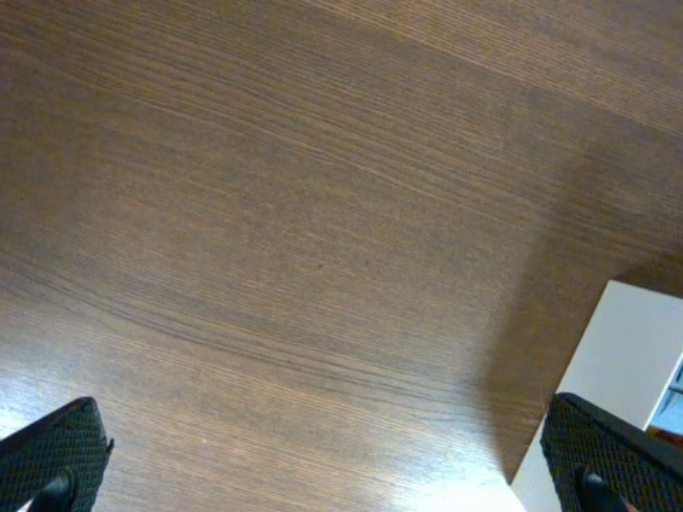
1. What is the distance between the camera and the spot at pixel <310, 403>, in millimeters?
About 369 mm from the camera.
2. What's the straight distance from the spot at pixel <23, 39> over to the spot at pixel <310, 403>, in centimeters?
It's about 34.6 cm.
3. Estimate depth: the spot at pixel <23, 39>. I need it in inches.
I'd say 12.8 in.
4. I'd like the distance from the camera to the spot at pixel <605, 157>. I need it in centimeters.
Somewhere near 36.2 cm.
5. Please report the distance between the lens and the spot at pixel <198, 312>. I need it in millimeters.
I'd say 355 mm.
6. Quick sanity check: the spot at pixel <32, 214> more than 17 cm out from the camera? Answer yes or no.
Yes
